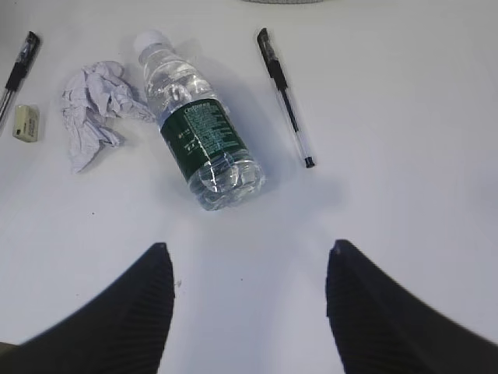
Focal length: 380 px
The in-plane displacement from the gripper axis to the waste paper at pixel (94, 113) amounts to 0.141 meters to the left and 0.027 meters down.
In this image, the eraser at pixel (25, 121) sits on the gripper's left.
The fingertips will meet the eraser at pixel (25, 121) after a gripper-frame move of 0.210 meters to the left, 0.037 meters down and 0.268 meters forward.
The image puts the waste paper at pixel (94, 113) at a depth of 0.367 meters.
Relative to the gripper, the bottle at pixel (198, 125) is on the left.
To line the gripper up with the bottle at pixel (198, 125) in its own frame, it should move 0.036 meters to the left and 0.022 meters down.
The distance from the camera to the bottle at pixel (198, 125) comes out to 0.314 meters.
